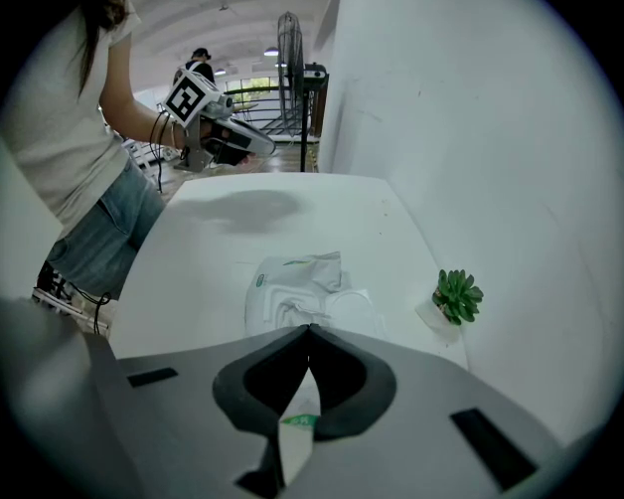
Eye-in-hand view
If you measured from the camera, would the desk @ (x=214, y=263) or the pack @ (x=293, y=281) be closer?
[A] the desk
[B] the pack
B
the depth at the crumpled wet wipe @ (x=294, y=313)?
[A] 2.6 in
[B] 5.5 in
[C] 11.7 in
B
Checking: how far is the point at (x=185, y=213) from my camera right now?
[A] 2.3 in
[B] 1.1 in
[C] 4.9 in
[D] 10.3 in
D
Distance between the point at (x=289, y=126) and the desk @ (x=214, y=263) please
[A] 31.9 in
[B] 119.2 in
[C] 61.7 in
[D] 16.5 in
B
